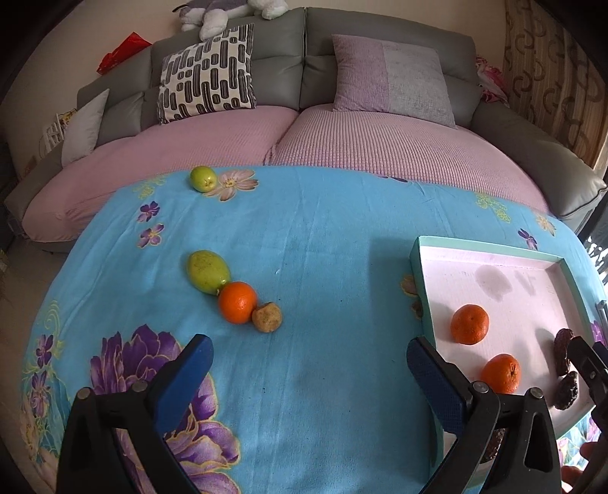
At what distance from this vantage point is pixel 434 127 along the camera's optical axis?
0.507 meters

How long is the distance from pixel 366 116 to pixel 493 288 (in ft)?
1.836

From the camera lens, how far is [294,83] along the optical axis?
68.5cm

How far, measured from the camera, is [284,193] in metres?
0.302

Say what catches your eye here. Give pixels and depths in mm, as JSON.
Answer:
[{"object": "blue cloth", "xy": [323, 236], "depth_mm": 254}, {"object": "orange", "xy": [238, 302], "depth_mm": 180}, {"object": "green fruit", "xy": [208, 272], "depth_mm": 197}]

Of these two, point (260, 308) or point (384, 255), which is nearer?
point (260, 308)

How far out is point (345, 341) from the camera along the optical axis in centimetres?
18.2

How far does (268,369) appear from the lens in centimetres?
16.7

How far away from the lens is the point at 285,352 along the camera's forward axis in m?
0.177

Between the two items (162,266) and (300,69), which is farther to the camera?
(300,69)

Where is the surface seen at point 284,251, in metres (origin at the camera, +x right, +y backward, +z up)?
(-0.025, -0.242, 0.017)

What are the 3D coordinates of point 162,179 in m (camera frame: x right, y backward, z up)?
(-0.265, -0.341, 0.161)

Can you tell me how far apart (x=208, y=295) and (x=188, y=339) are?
0.159 feet

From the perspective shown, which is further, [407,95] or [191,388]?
[407,95]

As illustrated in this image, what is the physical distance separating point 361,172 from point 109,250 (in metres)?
0.398

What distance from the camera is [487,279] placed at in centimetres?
21.1

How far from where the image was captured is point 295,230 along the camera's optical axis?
0.854 ft

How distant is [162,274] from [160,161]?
376 mm
